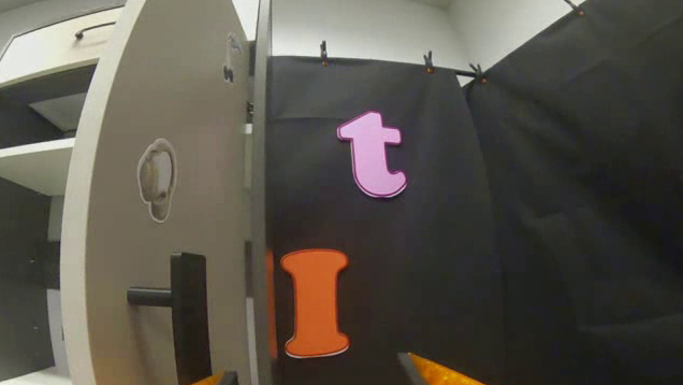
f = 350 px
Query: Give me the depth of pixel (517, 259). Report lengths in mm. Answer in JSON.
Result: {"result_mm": 891}
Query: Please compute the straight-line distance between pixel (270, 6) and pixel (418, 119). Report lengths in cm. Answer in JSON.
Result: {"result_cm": 69.2}
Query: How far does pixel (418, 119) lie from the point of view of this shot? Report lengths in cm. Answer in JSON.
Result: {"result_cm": 107.4}
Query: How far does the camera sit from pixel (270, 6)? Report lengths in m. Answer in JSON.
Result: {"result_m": 0.489}
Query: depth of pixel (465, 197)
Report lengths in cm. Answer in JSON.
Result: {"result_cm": 98.6}
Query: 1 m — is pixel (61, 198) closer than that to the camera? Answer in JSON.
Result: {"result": true}
